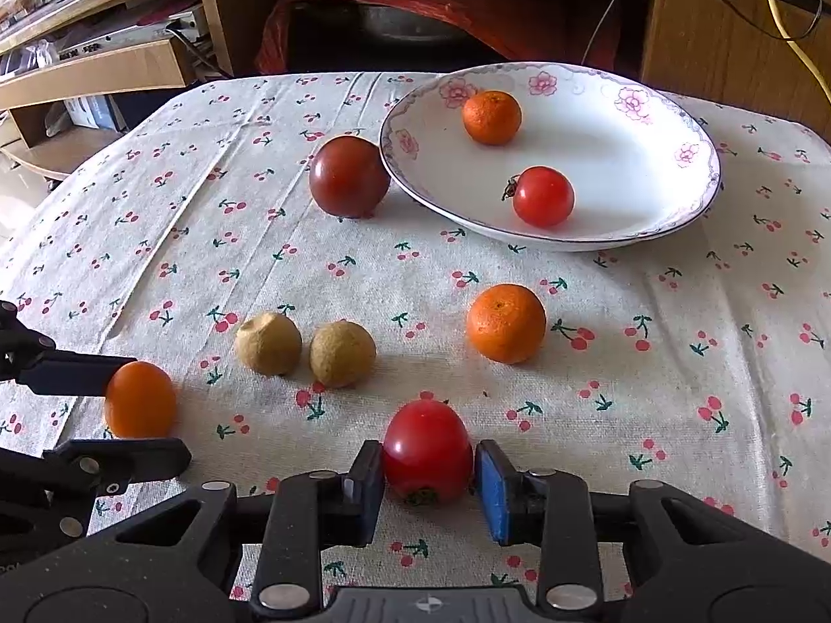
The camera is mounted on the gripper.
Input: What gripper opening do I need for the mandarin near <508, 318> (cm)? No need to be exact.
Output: 3 cm.
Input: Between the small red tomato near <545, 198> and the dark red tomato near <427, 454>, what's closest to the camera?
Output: The dark red tomato.
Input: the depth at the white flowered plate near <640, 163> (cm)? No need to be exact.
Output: 25 cm.
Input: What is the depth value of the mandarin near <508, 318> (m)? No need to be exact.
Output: 0.18 m.
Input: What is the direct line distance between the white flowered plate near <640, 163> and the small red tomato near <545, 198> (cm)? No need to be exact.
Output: 9 cm.
